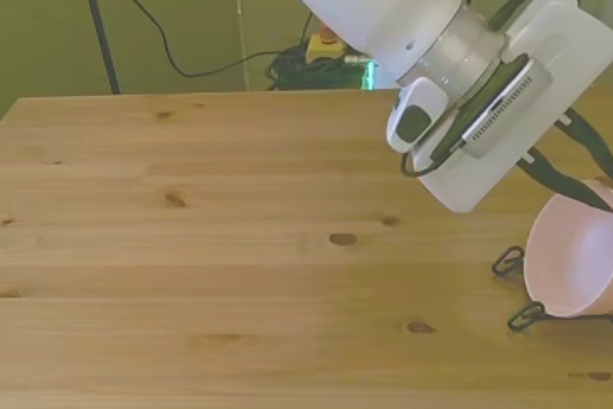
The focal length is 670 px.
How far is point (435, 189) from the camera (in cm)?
57.2
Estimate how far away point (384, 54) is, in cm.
54.0
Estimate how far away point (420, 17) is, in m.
0.521
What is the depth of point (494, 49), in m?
0.527
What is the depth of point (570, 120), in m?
0.554
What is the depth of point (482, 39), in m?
0.526
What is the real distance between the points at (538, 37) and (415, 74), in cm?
10.3
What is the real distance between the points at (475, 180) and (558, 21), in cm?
14.7
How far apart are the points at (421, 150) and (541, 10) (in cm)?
14.6
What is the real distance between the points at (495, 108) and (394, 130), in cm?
8.6
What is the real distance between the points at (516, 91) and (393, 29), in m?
0.118
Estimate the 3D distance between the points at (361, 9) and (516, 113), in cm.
15.7
